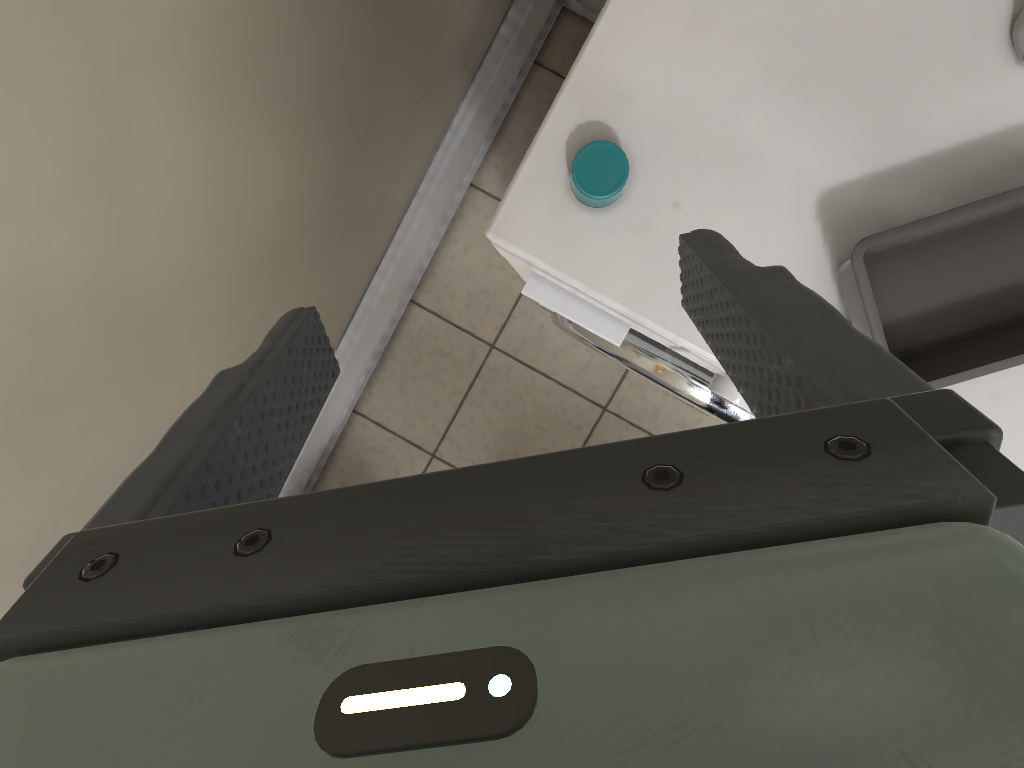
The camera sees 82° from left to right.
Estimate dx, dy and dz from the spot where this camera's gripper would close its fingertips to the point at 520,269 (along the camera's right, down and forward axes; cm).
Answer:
(1.5, -13.2, 62.6)

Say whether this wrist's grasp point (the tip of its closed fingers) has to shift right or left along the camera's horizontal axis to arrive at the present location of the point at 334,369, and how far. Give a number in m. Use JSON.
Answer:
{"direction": "left", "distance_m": 0.053}

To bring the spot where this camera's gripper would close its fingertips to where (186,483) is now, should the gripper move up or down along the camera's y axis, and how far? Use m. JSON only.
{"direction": "down", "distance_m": 0.042}

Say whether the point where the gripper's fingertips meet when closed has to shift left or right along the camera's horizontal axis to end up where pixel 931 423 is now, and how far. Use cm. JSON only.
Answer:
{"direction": "right", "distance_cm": 6.1}

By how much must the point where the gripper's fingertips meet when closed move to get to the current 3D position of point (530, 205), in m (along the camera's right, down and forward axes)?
(0.021, -0.139, 0.358)

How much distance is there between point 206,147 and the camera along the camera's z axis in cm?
56.2

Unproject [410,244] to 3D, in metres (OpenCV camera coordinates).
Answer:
(-0.212, -0.292, 1.241)

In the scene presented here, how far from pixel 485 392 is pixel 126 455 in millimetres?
823

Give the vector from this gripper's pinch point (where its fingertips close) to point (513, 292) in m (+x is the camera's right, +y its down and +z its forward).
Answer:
(0.007, -0.191, 1.211)

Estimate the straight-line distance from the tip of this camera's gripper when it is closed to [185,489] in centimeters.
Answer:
10.3

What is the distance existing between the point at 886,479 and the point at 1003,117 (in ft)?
2.052

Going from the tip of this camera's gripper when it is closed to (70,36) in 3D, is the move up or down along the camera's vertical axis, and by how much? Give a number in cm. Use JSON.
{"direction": "up", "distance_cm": 20.5}

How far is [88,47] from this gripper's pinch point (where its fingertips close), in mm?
417

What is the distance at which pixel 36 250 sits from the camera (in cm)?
45.0

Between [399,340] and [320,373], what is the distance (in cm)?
127.3

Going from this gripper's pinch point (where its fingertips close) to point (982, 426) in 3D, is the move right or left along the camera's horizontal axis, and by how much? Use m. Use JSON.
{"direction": "right", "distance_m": 0.066}

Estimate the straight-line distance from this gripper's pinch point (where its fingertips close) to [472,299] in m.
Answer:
1.236

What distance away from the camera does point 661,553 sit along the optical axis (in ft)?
0.198

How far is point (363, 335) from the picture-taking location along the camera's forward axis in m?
1.266

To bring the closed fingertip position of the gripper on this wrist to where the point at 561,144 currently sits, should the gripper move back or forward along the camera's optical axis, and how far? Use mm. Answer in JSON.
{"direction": "forward", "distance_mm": 350}
